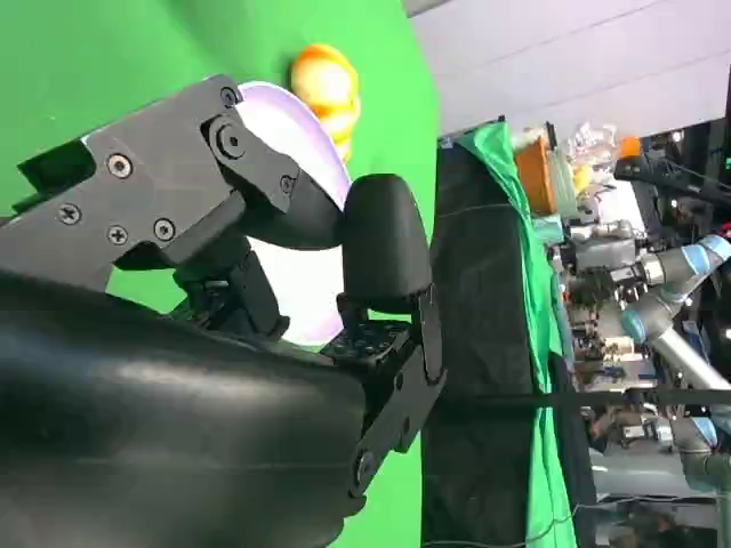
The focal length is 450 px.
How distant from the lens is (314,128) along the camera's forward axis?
0.41 meters

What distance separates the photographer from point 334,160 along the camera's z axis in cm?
41.9

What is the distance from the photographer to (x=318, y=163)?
0.42 meters

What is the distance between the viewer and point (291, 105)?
38.6cm
